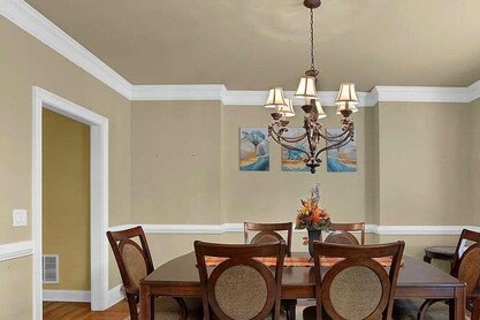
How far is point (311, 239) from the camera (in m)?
2.596
